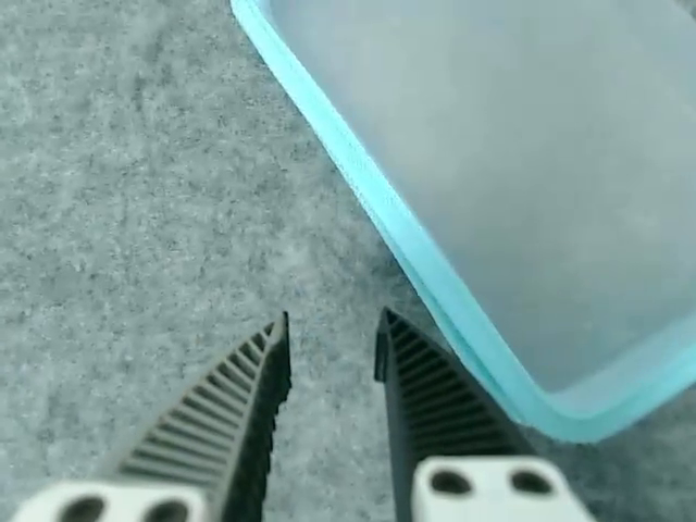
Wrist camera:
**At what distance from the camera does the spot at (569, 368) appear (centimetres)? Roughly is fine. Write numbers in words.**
seventeen centimetres

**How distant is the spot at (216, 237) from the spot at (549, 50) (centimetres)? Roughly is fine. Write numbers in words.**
fifteen centimetres

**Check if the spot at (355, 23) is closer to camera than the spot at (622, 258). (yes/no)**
no

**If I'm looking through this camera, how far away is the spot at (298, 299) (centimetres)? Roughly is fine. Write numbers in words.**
nineteen centimetres

